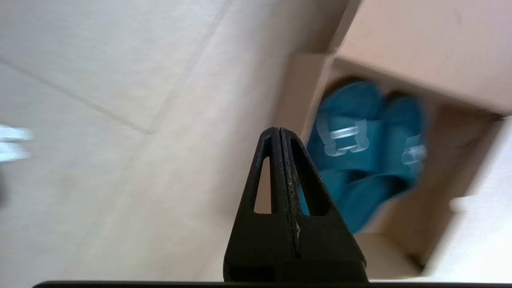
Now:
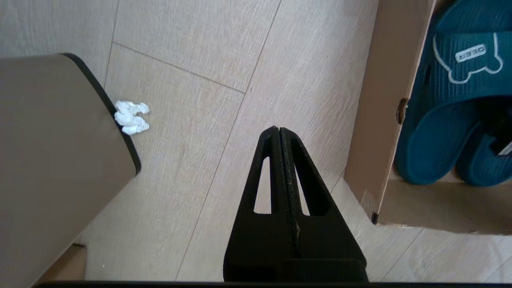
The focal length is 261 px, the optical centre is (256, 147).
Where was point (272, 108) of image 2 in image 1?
[175, 152]
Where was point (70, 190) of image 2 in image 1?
out of view
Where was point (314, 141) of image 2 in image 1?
[214, 188]
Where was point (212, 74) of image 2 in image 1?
[114, 110]
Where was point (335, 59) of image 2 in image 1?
[241, 116]
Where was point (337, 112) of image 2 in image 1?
[238, 163]
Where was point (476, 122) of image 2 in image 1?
[345, 184]
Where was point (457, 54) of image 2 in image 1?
[331, 132]
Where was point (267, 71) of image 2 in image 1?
[174, 116]
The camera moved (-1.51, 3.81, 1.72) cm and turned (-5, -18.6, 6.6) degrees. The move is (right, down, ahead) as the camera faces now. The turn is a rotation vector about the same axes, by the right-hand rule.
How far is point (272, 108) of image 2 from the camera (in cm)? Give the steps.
Match in image 1: (175, 152)
Lens distortion: small
With the camera's turn undone = (175, 152) rotated by (5, 18.6, -6.6) degrees = (262, 133)
Shift in y = 133 − 108 = 25 px
Pixels from centre = 133 − 147 = -14 px
Depth = (focal length × move down − pixels from centre × move ahead) / shift = (261 × 3.81 − (-14) × 1.72) / 25 = (994.41 − (-24.08)) / 25 = 1018.49 / 25 = 40.7 cm
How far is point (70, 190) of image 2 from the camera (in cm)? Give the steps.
Match in image 1: out of view, so can't triangulate
Depth ≈ 29.4 cm
